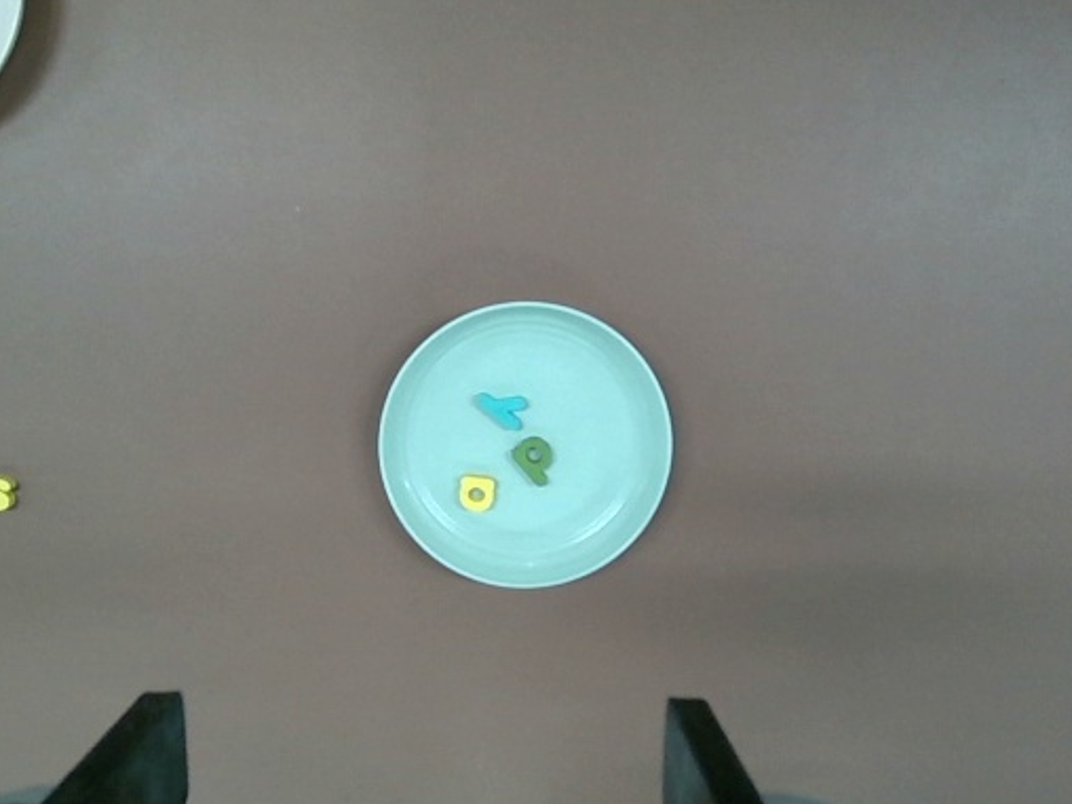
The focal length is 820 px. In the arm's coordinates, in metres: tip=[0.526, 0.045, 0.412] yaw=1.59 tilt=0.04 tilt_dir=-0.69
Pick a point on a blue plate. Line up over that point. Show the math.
Blue plate: pixel (526, 435)
Where the gripper would land: (482, 416)
Error right in the image ≈ 0.031 m
Error up in the image ≈ -0.014 m
Image right, in the arm's axes = (cos(yaw), sin(yaw)) = (cos(1.59), sin(1.59)) = (-0.019, 1.000)
Image up, in the arm's axes = (-sin(yaw), cos(yaw)) = (-1.000, -0.019)
Move = error right × image right + error up × image up = 0.031 × (-0.019, 1.000) + (-0.014) × (-1.000, -0.019) = (0.013, 0.031) m
Goal = tip + move = (0.526, 0.045) + (0.013, 0.031) = (0.539, 0.076) m
Distance to move = √(0.013² + 0.031²) = 0.034 m
Lined up before the move (within 0.02 m)? 0.034 ≥ 0.02, so no
